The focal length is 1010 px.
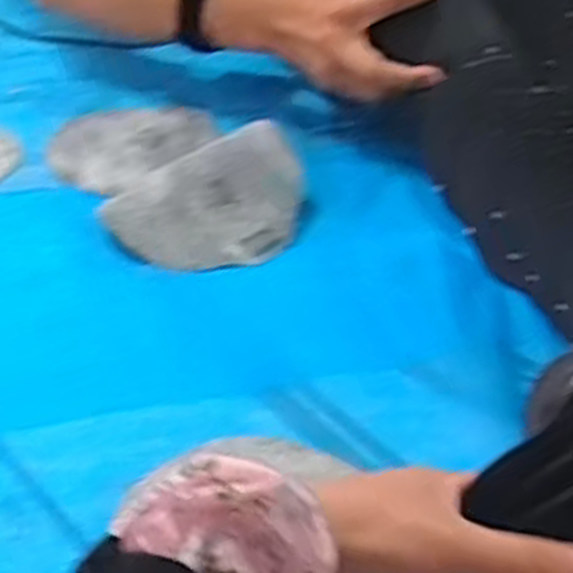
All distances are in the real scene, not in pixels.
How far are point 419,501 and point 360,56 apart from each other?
46.5 cm

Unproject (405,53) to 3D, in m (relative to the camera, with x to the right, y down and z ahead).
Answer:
(0.087, -0.169, 0.762)

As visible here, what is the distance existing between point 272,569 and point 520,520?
13.1 centimetres

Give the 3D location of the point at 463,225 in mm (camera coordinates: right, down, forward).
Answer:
(125, -42, 729)

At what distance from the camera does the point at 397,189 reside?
30.02 inches

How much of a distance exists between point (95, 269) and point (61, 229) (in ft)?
0.174

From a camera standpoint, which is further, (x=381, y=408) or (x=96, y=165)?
(x=96, y=165)

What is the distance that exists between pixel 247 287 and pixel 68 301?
0.120 metres

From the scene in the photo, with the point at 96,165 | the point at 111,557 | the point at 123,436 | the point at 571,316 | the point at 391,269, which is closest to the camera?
the point at 111,557

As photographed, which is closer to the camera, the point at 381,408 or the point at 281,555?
the point at 281,555

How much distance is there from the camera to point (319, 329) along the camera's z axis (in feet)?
2.151

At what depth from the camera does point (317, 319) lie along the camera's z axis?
2.177 feet

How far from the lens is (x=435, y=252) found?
713mm

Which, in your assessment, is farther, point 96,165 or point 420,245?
point 96,165

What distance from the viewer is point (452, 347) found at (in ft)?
2.090

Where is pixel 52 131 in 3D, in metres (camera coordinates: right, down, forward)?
(-0.196, -0.129, 0.852)

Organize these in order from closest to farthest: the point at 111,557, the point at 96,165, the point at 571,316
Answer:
the point at 111,557
the point at 571,316
the point at 96,165

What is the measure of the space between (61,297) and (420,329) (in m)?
0.233

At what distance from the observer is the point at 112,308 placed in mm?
650

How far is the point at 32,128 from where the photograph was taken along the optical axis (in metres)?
0.855

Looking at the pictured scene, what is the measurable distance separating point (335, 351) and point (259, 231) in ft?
0.405

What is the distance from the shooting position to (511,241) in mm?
676

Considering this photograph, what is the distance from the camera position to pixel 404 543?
35.3 cm
